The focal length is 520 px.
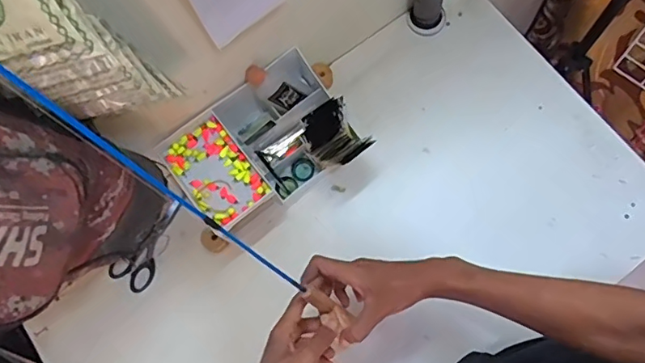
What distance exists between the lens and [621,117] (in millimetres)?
1202

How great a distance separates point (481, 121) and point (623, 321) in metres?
0.390

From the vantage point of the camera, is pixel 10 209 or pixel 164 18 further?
pixel 164 18

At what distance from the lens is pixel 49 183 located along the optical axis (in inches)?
17.02

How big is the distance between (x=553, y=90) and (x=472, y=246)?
10.12 inches

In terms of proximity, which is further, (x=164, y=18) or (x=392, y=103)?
(x=392, y=103)

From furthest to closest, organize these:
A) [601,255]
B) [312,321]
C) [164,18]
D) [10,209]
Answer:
[601,255], [312,321], [164,18], [10,209]

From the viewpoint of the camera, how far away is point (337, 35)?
0.711 metres

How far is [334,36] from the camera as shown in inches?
28.08

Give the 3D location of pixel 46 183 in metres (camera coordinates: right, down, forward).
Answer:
(-0.218, 0.001, 0.430)

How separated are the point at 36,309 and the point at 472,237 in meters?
0.537

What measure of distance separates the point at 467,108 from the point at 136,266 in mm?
518

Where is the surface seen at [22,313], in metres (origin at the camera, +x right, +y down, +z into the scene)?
(-0.236, 0.104, 0.432)

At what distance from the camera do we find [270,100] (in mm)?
709

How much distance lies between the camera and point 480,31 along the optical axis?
787 millimetres

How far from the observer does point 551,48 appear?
1267mm

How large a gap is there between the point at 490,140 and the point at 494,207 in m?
0.099

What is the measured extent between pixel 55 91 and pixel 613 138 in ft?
2.265

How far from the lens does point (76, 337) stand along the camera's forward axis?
71.8 cm

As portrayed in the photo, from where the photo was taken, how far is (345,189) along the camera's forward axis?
2.451 ft

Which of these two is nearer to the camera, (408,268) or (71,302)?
(408,268)

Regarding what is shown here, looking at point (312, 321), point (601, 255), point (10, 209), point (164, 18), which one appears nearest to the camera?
point (10, 209)

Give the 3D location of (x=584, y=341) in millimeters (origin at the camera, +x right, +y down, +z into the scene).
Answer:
(230, 140, 449)
